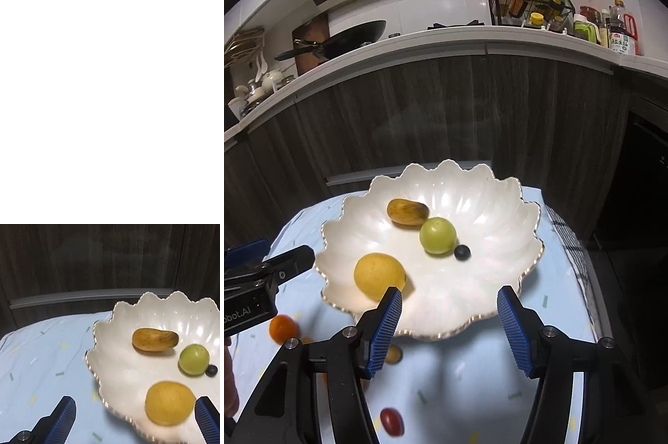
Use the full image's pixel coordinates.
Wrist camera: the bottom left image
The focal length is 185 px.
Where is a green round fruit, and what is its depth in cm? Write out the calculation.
Position in the image: (193, 359)
Edges: (191, 376), (197, 343)
Size in the image = √((197 − 191)² + (376 − 343)²) = 34 px
Real size ≈ 5.0 cm
Depth = focal length × real size / size in the image = 185 × 5.0 / 34 = 27.2 cm
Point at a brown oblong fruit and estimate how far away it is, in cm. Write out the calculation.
Position in the image: (155, 339)
Edges: (131, 337), (177, 344)
Size in the image = √((177 − 131)² + (344 − 337)²) = 47 px
Real size ≈ 7.1 cm
Depth = focal length × real size / size in the image = 185 × 7.1 / 47 = 27.9 cm
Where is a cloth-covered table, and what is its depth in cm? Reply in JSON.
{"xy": [23, 373], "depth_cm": 26.6}
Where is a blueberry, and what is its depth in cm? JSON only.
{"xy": [211, 371], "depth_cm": 27.7}
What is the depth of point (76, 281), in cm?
52.6
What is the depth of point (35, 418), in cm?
21.7
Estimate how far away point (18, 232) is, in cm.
36.7
